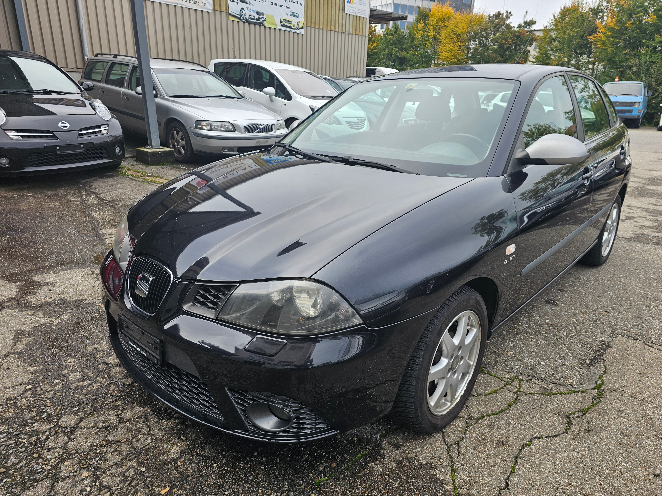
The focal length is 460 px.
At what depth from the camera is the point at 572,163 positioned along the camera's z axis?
92.7 inches

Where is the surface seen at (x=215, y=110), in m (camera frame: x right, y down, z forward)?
(-1.84, -2.19, 7.30)

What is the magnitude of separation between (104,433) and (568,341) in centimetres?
253

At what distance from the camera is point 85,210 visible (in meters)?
4.99

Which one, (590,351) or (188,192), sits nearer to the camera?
(188,192)

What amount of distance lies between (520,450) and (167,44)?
13032mm

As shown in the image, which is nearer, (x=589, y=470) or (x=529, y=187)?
(x=589, y=470)

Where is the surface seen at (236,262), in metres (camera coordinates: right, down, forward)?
(-0.33, 0.05, 1.62)

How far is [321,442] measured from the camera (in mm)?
1913

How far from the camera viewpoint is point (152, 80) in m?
7.30

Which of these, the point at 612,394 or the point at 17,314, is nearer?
the point at 612,394

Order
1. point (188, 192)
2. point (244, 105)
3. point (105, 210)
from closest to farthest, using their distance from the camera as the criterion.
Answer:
point (188, 192) → point (105, 210) → point (244, 105)

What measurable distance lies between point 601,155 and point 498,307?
1.70m

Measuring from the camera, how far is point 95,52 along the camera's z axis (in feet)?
36.0

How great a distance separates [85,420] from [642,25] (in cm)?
3121

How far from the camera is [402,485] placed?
172 cm

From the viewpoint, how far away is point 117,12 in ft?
36.6

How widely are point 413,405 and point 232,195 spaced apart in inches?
47.1

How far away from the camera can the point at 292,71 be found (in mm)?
9719

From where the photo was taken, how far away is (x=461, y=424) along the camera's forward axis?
2.06 metres

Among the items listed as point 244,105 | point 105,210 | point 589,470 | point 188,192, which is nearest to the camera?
point 589,470

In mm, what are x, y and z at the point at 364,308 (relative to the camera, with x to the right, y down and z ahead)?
(110, 202, 1525)

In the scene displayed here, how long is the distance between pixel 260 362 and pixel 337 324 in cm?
27
